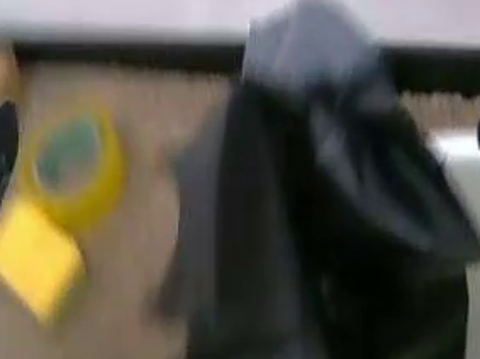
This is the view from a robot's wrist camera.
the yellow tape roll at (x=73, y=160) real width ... 112 mm
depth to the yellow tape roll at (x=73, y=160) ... 679 mm
